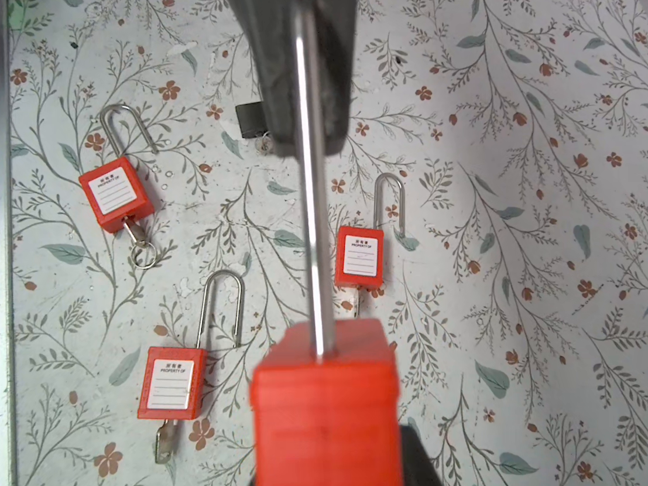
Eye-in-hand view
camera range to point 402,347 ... 329 mm
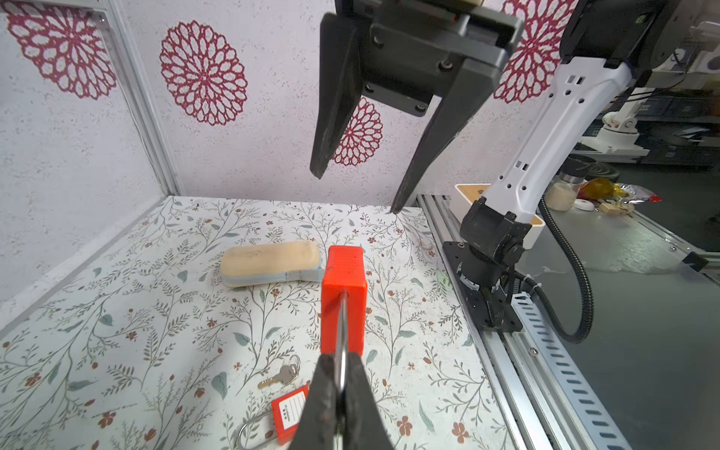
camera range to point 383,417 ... 301 mm
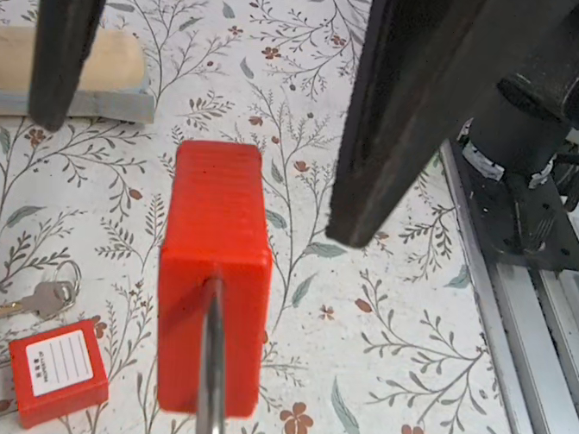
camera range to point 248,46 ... 537 mm
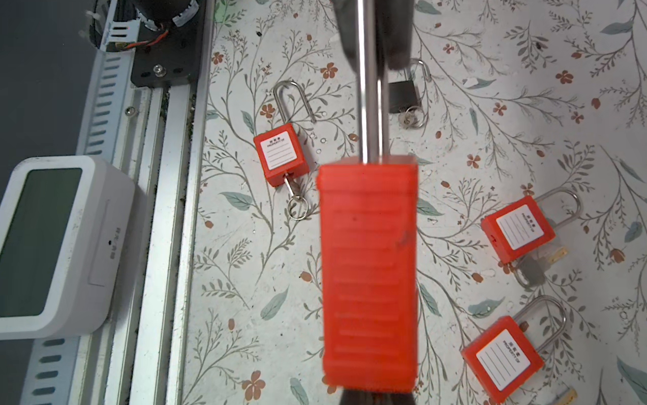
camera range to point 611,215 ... 267 mm
